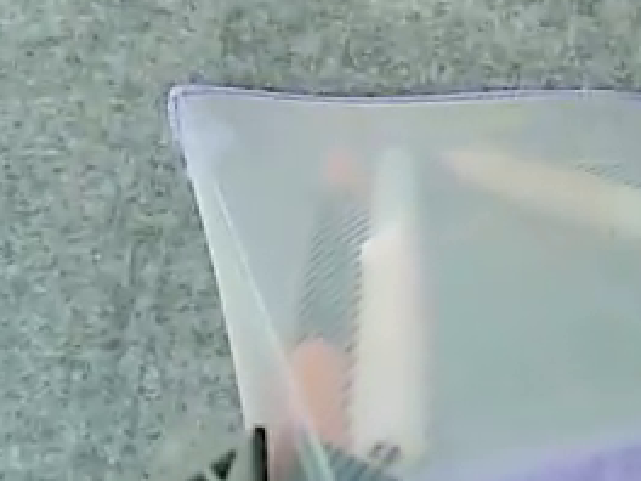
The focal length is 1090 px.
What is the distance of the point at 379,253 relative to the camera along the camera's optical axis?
232 millimetres

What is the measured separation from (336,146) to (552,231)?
0.186ft

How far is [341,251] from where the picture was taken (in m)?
0.233

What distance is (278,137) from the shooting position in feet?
0.897

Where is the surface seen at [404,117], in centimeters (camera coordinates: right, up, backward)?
(2.1, 3.1, -28.1)

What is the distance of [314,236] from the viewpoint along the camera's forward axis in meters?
0.238

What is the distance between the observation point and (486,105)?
29.0cm

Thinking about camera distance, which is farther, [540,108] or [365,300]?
[540,108]

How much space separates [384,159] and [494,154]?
0.026 metres

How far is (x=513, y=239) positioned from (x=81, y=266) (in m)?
0.115

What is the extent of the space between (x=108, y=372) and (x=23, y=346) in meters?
0.023

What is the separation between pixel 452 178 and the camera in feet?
0.847

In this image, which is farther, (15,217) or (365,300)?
(15,217)

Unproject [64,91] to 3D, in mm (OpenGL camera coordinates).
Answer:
(-69, 40, -299)

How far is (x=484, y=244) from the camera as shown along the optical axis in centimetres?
23.9

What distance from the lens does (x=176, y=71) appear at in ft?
0.983

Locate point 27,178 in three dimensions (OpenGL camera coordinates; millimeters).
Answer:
(-77, 16, -293)

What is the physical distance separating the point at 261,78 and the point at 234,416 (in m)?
0.091

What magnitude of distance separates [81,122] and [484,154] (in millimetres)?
109

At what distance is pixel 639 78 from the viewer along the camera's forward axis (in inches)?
11.73
